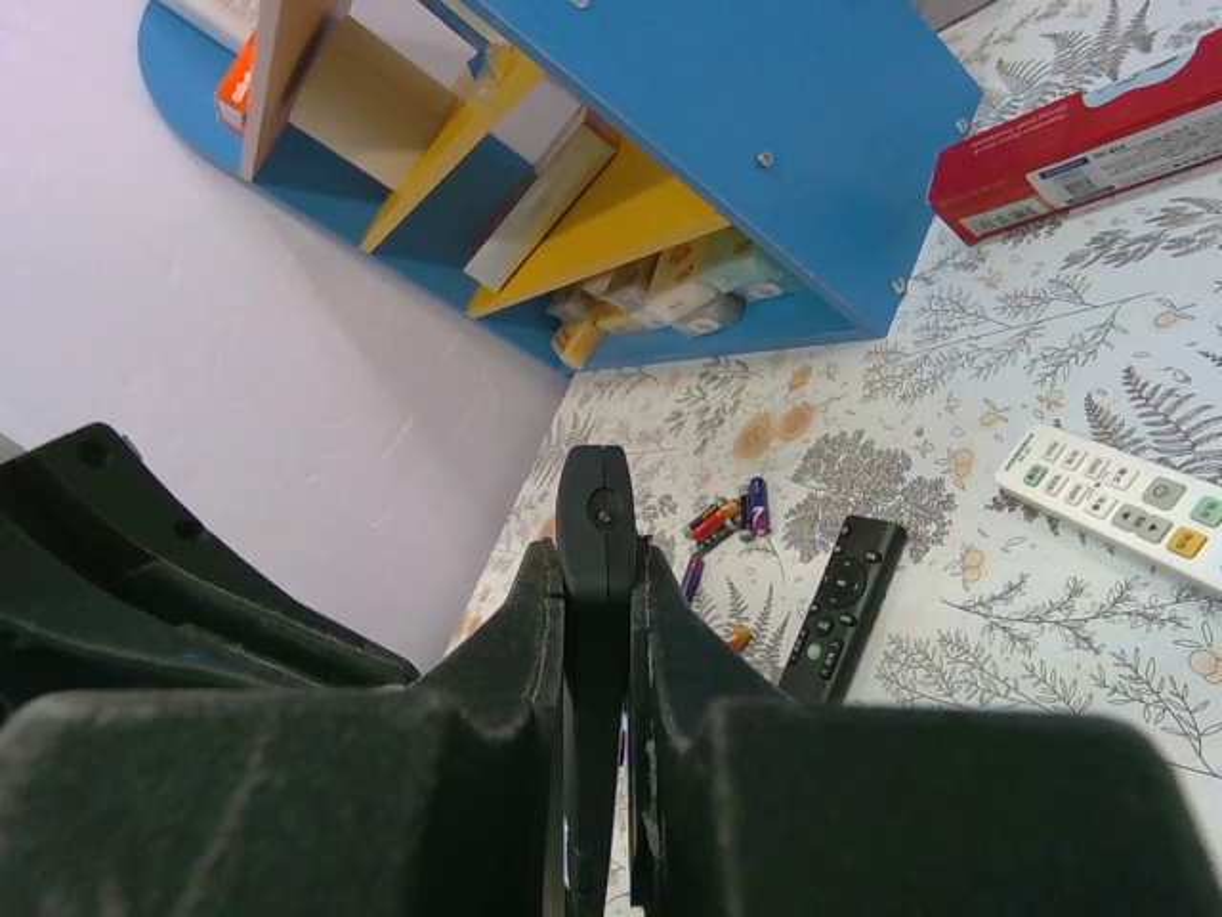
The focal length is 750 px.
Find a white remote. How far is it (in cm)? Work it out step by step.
Pixel: (1159, 514)
Edge pixels: (1105, 539), (1143, 460)
Size in pixels = sqrt((1143 - 1105)^2 + (539 - 460)^2) = 88 px
True size: about 3.6 cm
Distance = focal length * true size / size in pixels = 750 * 3.6 / 88 = 30.7 cm
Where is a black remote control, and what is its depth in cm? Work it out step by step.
Pixel: (867, 549)
Edge pixels: (814, 599), (873, 622)
Size in pixels = sqrt((873 - 814)^2 + (622 - 599)^2) = 63 px
True size: about 3.4 cm
Distance = focal length * true size / size in pixels = 750 * 3.4 / 63 = 40.5 cm
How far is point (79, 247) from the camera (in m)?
0.688
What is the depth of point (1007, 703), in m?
0.321
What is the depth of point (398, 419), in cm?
83.5
